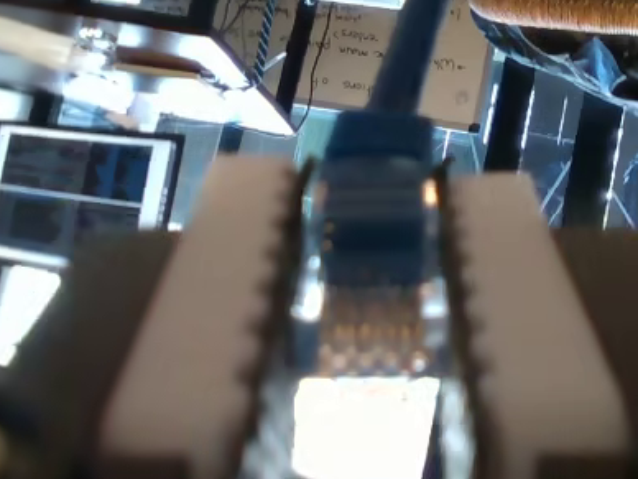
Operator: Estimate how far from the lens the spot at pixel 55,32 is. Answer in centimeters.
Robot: About 187.6 cm
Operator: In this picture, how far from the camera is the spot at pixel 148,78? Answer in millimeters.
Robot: About 1991 mm
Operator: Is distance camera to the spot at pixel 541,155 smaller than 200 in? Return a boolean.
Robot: True
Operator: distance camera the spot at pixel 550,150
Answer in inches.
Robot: About 99.1 in
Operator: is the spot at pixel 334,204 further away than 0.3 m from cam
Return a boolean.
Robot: False
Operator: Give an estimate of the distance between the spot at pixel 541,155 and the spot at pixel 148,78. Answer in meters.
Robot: About 1.052 m
